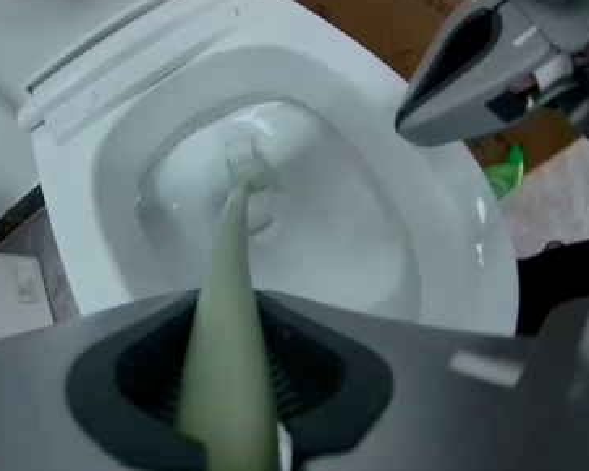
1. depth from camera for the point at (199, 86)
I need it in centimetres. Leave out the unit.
22.8
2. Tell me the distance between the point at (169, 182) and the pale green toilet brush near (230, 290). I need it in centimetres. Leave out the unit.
28.1
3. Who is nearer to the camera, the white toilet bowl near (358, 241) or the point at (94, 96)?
point at (94, 96)
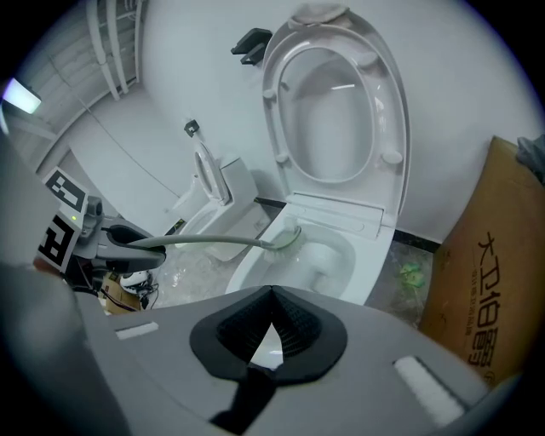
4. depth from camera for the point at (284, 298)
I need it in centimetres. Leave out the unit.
8.3
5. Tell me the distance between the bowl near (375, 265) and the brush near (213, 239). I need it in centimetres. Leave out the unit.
34.3
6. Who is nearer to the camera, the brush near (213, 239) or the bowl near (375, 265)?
brush
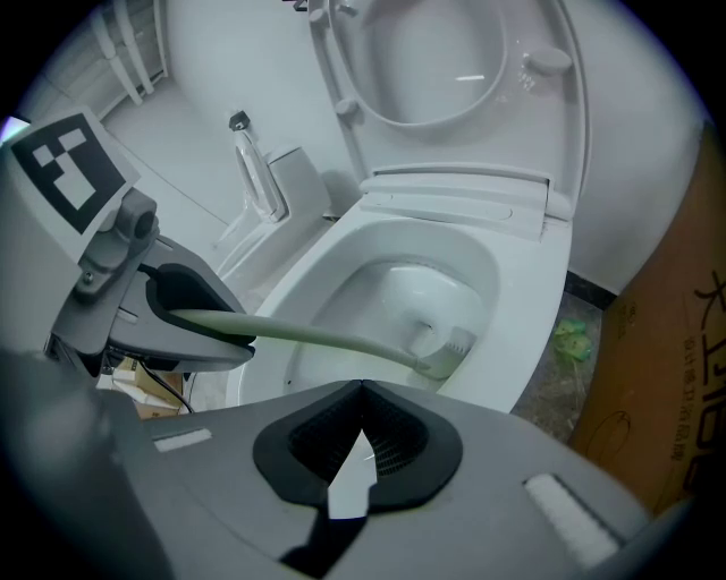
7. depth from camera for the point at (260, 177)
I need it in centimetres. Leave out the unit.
53.7
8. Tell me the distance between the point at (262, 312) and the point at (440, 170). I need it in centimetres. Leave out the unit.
36.6
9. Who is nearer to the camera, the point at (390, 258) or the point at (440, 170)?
point at (440, 170)
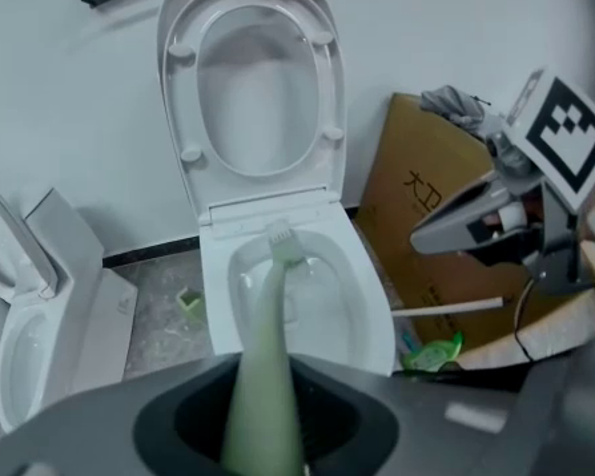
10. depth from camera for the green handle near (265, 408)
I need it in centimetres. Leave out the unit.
5.8
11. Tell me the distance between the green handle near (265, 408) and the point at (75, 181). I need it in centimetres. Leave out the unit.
93.7
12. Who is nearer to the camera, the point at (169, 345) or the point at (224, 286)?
point at (224, 286)
